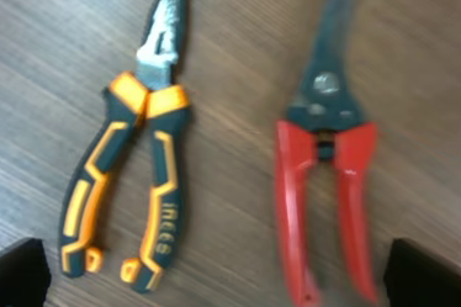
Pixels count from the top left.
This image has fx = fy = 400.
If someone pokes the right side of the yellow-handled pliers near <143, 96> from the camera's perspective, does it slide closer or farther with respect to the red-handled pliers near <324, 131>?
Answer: farther
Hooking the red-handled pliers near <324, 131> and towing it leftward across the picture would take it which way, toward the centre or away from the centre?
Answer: toward the centre
